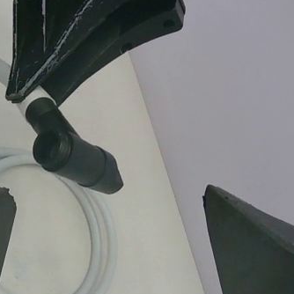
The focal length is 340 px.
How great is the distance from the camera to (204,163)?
72.4 cm

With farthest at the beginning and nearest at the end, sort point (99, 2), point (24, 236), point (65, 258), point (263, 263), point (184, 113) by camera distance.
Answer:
point (184, 113), point (65, 258), point (24, 236), point (99, 2), point (263, 263)

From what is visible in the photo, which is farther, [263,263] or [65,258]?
[65,258]

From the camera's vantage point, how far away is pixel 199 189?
721 millimetres

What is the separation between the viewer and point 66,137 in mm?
177

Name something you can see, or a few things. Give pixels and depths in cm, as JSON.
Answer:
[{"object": "connector", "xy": [71, 156], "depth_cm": 17.8}]

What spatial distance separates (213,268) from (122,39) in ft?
1.78

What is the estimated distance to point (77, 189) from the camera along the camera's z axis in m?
0.53

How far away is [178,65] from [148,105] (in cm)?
11.8

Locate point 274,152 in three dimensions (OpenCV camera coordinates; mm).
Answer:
(225, 11, 637)

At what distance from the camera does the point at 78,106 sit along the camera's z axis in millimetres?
645

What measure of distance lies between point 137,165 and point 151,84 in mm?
255

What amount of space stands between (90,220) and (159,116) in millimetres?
379

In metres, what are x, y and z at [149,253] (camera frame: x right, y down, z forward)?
(0.003, 0.183, 0.592)

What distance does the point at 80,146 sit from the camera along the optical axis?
183 mm

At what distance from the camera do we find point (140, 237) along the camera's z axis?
593 mm

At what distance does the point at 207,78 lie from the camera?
761 mm

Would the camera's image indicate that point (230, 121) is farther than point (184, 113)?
No
